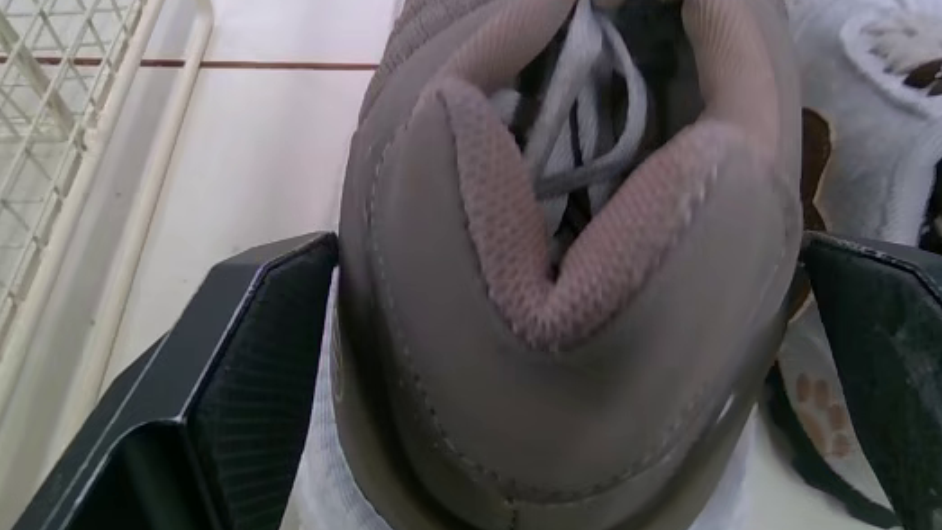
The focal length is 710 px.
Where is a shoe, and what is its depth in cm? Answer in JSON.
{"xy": [564, 91], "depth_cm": 9.1}
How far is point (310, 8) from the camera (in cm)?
23.2
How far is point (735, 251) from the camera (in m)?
0.073
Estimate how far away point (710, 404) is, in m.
0.076
